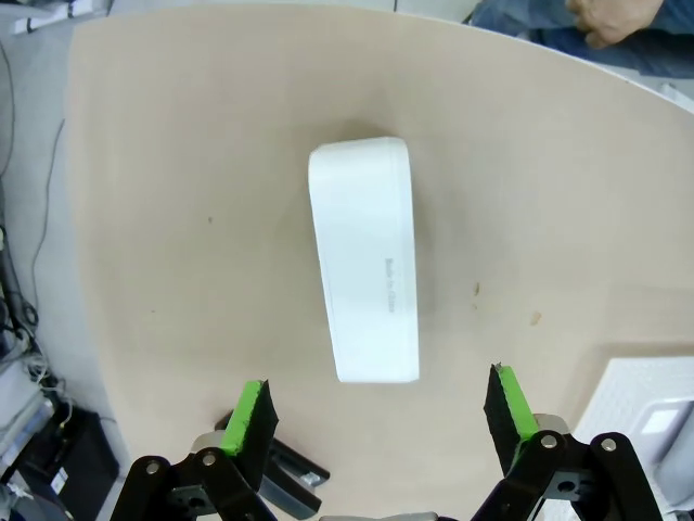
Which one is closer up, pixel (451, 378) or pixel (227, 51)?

pixel (227, 51)

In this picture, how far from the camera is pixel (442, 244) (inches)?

10.1

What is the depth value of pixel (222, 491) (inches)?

3.2

